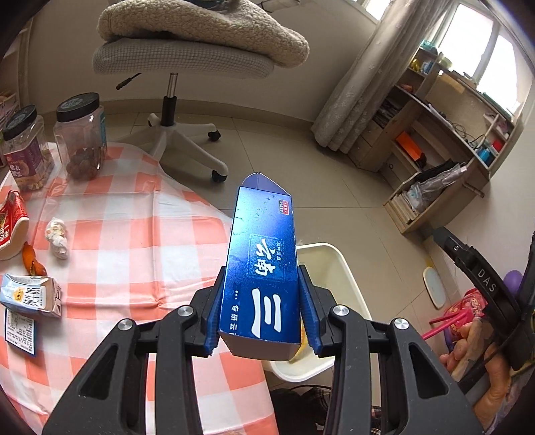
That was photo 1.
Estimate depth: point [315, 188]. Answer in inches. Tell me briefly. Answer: 40.3in, roughly.
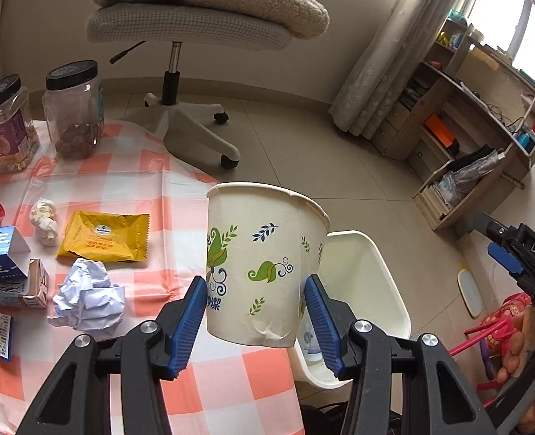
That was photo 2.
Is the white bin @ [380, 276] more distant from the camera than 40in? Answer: no
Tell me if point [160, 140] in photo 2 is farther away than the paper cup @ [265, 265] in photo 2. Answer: yes
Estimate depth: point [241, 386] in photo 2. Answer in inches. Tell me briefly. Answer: About 8.1in from the camera.
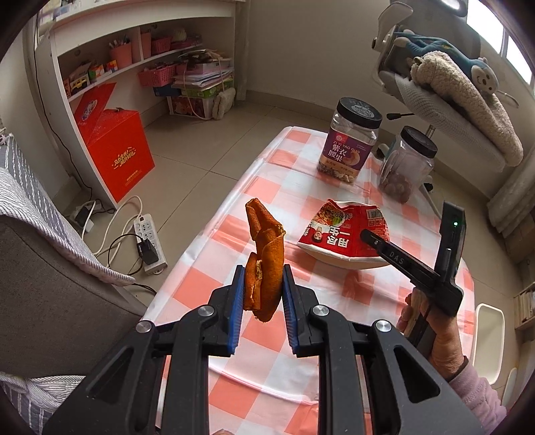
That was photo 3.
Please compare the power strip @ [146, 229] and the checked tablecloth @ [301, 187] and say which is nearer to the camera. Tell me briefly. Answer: Looks like the checked tablecloth.
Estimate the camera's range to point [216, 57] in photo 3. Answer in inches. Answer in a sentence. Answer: It's about 32.9in away.
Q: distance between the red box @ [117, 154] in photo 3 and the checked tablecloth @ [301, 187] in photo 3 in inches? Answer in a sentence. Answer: It's about 26.5in.
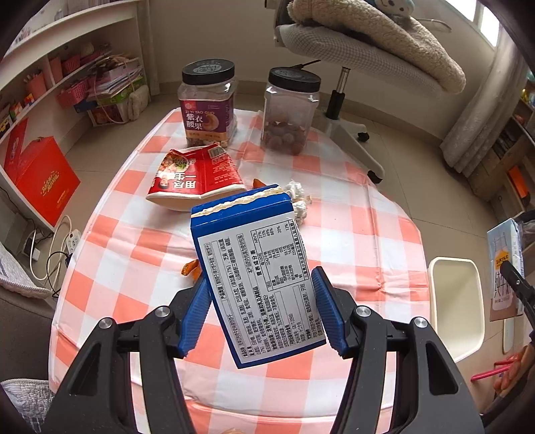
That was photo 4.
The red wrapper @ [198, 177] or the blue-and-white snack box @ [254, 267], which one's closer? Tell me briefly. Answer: The blue-and-white snack box, it seems.
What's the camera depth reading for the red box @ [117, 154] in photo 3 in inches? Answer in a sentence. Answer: The camera is 23.6in from the red box @ [117, 154] in photo 3.
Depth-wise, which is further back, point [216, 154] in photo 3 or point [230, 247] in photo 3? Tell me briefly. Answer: Point [216, 154] in photo 3, by depth.
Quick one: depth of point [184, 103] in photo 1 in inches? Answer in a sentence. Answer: It's 40.1in away.
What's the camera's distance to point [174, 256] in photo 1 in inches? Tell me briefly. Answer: Around 11.5in.
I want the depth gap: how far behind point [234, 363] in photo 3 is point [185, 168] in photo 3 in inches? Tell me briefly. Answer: About 23.9in further away.
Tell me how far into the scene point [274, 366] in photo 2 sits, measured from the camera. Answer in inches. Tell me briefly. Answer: 9.1in from the camera.
